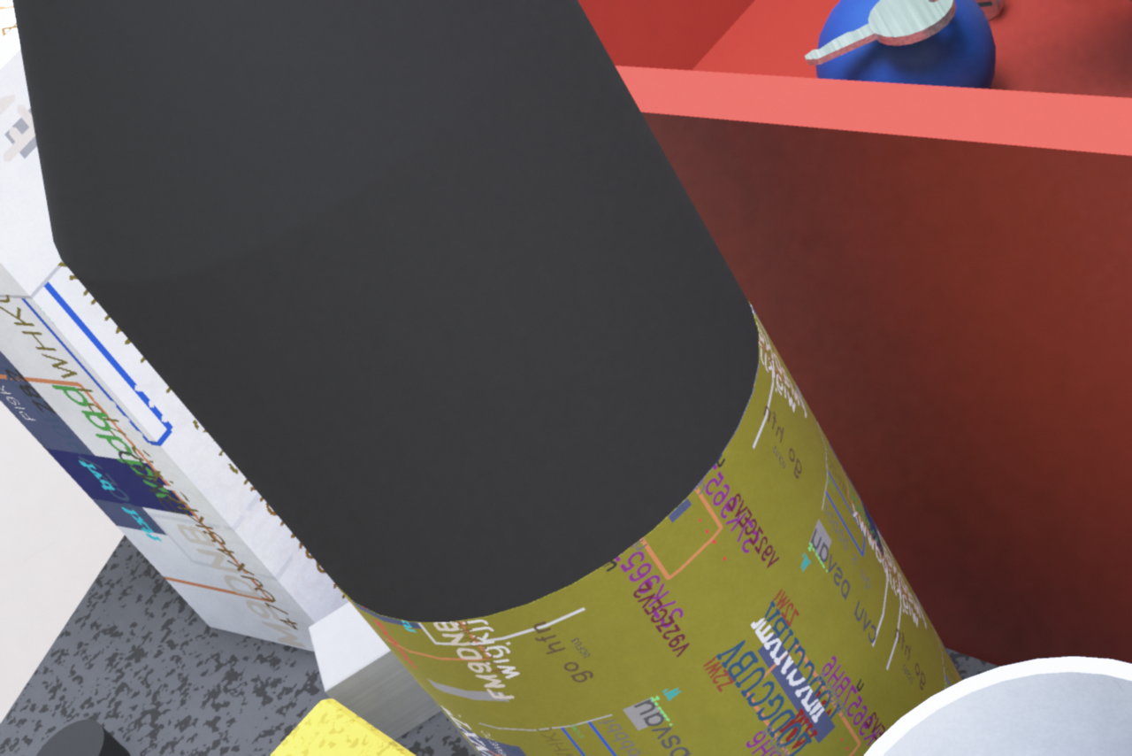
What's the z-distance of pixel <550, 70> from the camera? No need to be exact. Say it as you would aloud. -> twenty-six centimetres
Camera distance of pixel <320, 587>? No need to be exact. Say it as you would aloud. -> fifty-four centimetres
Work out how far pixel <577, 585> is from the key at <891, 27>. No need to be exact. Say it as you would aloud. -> thirty-one centimetres
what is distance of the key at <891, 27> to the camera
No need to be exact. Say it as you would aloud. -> fifty-five centimetres
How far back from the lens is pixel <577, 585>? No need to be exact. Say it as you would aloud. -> twenty-nine centimetres
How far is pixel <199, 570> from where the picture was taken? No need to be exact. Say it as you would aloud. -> fifty-six centimetres
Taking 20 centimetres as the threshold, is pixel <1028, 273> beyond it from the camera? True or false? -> true
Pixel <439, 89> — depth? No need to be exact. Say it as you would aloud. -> twenty-five centimetres
